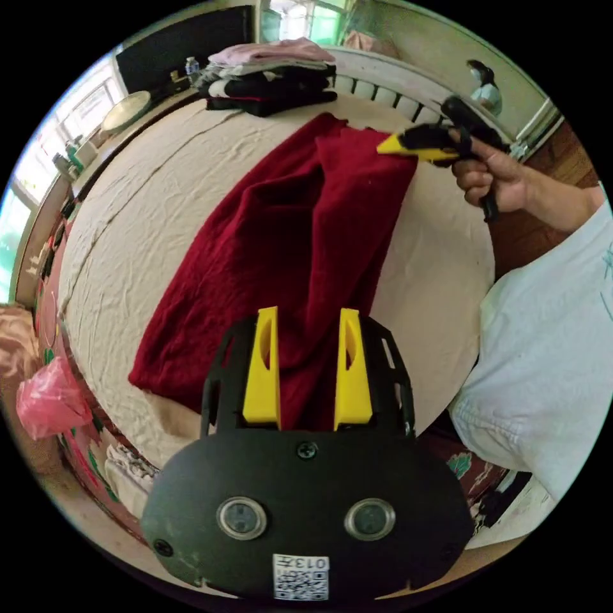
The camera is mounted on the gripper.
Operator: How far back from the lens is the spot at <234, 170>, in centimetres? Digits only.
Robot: 28.5
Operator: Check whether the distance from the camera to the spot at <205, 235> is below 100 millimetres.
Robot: No
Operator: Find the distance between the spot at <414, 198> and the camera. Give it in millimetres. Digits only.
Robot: 305
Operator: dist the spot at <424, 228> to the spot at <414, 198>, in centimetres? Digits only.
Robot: 8.2
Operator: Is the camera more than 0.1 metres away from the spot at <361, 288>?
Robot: Yes
